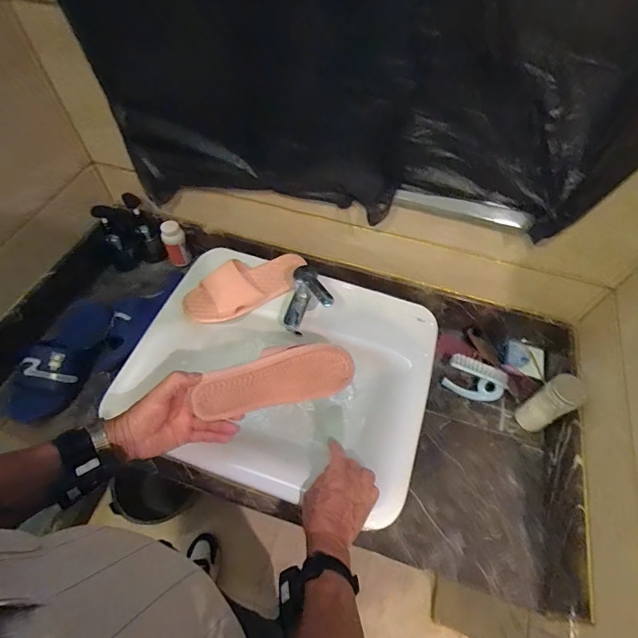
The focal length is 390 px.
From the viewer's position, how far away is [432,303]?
88.0 centimetres

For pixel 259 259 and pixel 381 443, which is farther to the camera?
pixel 259 259

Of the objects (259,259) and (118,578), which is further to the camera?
(259,259)

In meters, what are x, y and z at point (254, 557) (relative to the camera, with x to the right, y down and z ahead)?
(-0.214, 0.790, 1.295)

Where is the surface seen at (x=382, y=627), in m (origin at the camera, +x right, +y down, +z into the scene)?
(0.186, 0.907, 1.147)

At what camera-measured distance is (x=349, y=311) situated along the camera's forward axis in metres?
0.813

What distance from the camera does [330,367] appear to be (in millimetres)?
629

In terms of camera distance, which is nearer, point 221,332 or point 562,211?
point 562,211

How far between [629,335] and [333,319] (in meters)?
0.516

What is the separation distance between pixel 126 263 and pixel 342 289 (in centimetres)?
51.7

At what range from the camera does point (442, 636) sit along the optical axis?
112.2cm

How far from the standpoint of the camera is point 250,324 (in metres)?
0.803

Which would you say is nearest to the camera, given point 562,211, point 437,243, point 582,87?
point 582,87

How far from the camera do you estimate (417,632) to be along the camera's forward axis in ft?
3.725

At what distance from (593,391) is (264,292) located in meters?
0.641

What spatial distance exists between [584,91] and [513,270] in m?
0.339

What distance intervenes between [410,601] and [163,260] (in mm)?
1188

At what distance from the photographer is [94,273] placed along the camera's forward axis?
912 millimetres

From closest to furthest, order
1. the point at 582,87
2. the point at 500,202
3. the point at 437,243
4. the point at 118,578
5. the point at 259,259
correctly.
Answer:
the point at 118,578 < the point at 582,87 < the point at 500,202 < the point at 437,243 < the point at 259,259

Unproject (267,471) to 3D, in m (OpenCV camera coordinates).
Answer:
(-0.090, 0.265, 0.682)

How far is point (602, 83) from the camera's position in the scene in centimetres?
45.2

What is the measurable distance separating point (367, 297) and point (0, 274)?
2.186ft

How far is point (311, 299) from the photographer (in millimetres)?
738
